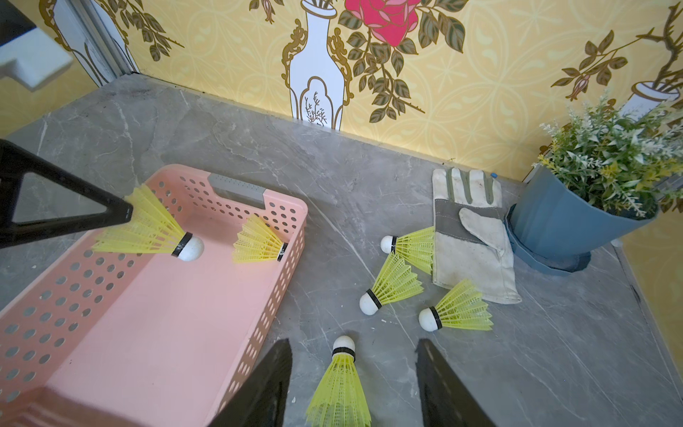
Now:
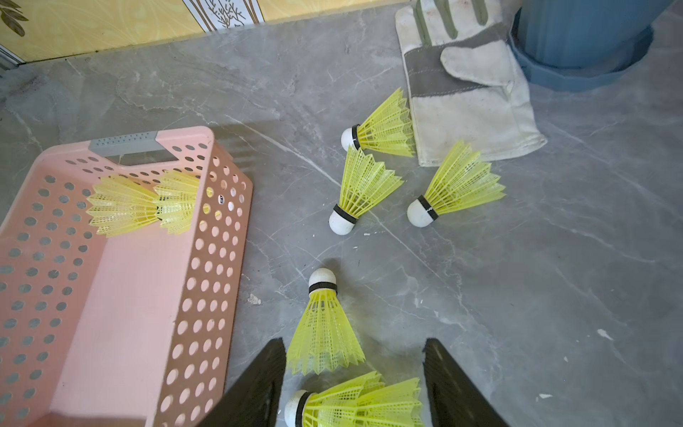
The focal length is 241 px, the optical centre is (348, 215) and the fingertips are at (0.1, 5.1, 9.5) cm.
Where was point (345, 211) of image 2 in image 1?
[376, 297]
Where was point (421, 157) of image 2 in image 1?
[435, 276]
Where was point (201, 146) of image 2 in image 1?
[291, 210]
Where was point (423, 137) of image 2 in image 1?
[439, 263]
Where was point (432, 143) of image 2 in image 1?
[444, 270]
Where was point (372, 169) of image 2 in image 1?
[407, 276]
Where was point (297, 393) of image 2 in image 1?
out of view
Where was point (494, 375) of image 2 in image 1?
out of view
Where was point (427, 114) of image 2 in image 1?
[443, 247]
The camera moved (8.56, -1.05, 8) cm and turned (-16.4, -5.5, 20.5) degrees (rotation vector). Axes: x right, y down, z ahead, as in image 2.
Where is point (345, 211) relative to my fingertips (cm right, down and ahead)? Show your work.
Match in image 1: (376, 297)
Lens distortion: small
Corrected for the turn = (376, 297) rotated by (16.4, 5.5, -20.5) degrees = (412, 209)
Parallax in x = 412 - 345 = 67 px
Pixels from centre = 412 - 348 = 64 px
Depth = (focal length × move right - pixels from centre × move ahead) / parallax = (241 × 8.56 - 64 × 8) / 67 = (2062.96 - 512) / 67 = 1550.96 / 67 = 23.1 cm
Right of the camera = (x - centre x) × depth / focal length = (345 - 348) × 23.1 / 241 = -0.3 cm
Down from the camera = (y - centre y) × depth / focal length = (211 - 215) × 23.1 / 241 = -0.4 cm
From the fingertips = (right, down, depth) - fingertips = (-0.3, -0.4, 23.1) - (0.1, 5.1, 9.5) = (-0.4, -5.5, 13.6) cm
Between the fingers? no
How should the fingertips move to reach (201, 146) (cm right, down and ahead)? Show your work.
Match in image 1: (291, 210)
Lens distortion: small
Corrected for the turn = (291, 210) rotated by (16.4, 5.5, -20.5) degrees = (302, 158)
Parallax in x = 302 - 201 = 101 px
Pixels from centre = 302 - 348 = -46 px
Depth = (focal length × move right - pixels from centre × move ahead) / parallax = (241 × 8.56 - (-46) × 8) / 101 = (2062.96 - (-368)) / 101 = 2430.96 / 101 = 24.1 cm
Right of the camera ≈ -14.8 cm
Down from the camera ≈ -6.5 cm
From the fingertips = (right, down, depth) - fingertips = (-14.8, -6.5, 24.1) - (0.1, 5.1, 9.5) = (-14.9, -11.6, 14.6) cm
Between the fingers? no
